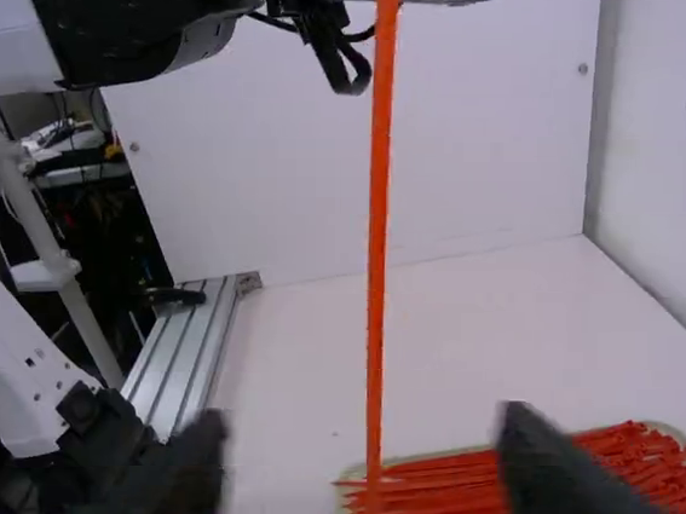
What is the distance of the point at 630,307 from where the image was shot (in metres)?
0.684

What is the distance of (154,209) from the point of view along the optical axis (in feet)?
2.729

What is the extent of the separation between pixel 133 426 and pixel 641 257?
2.490ft

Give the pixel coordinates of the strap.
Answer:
(380, 253)

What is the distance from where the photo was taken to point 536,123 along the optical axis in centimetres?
78.1

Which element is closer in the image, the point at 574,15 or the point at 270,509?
the point at 270,509

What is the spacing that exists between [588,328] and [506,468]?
0.659 m

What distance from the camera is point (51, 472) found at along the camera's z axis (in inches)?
14.75

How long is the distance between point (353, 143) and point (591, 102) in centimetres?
40.1

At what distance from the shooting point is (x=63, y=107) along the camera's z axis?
1.784 m

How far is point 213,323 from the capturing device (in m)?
0.770

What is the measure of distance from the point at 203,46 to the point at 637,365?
2.027ft

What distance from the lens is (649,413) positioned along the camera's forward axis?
0.524 metres

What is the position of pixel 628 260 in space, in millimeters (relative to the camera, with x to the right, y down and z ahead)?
(487, 6, 786)

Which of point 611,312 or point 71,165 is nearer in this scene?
point 611,312

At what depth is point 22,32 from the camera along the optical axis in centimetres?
20.4

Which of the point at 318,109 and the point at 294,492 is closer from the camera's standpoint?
the point at 294,492

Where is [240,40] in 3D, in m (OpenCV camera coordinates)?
(-0.151, -0.320, 0.703)
